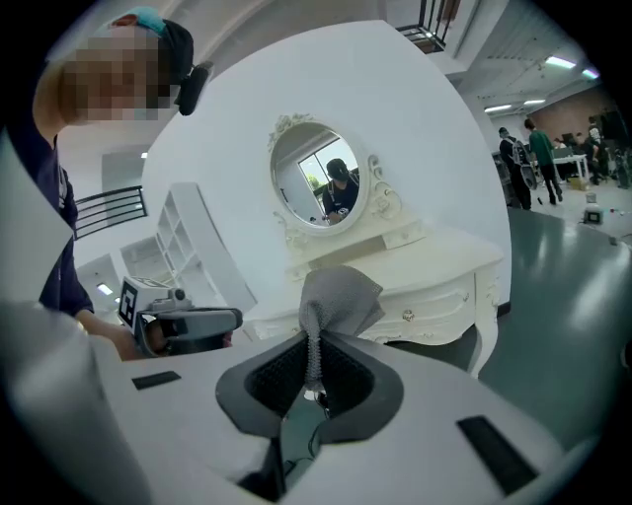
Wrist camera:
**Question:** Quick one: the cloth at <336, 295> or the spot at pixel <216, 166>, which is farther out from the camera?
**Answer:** The spot at pixel <216, 166>.

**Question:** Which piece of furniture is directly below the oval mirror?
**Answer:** The dressing table is directly below the oval mirror.

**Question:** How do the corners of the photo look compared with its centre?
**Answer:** The corners are black, while the centre is brightly lit.

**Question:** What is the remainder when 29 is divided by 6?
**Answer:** The remainder is 5.

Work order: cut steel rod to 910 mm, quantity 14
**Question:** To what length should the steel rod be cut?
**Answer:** 910 mm

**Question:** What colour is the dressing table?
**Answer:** The dressing table is white.

